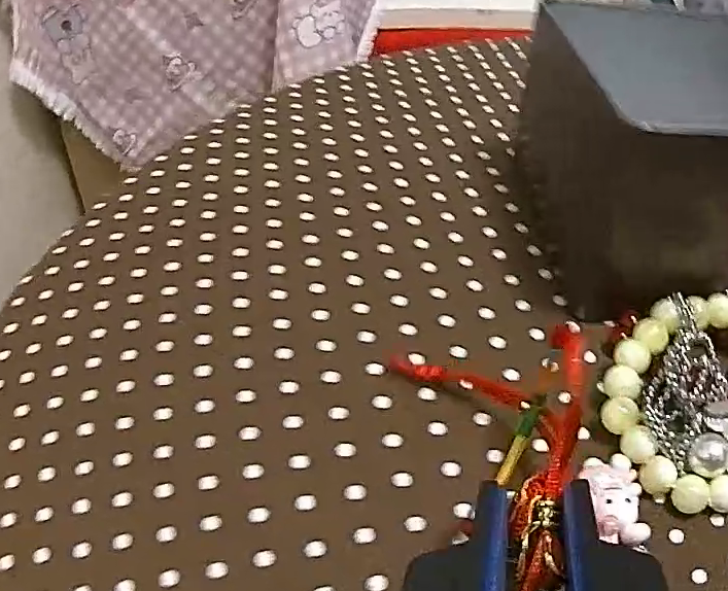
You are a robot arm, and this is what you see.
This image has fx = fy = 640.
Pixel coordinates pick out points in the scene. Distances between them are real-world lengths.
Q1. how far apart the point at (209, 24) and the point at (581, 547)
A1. 0.887 meters

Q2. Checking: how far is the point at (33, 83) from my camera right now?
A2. 0.825 meters

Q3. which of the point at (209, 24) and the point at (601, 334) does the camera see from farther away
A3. the point at (209, 24)

